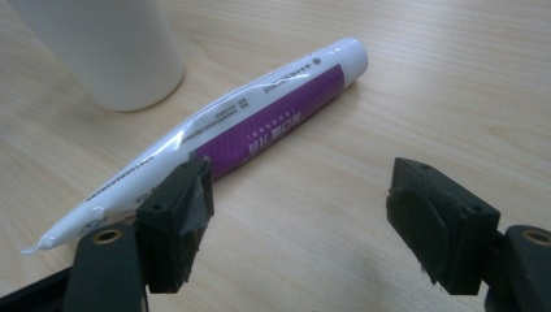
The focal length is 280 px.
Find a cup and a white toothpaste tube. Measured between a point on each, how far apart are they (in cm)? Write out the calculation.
Cup: pixel (105, 35), depth ≈ 15.7 cm
White toothpaste tube: pixel (239, 124), depth ≈ 15.1 cm
Offset across the image ≈ 9.1 cm
Depth offset = 15.7 − 15.1 = 0.6 cm
Distance = √(offset across the image² + depth offset²) = √(9.1² + 0.6²) = 9.1 cm
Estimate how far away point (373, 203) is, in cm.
14.2
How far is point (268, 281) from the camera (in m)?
0.13
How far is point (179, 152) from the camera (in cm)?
13.9
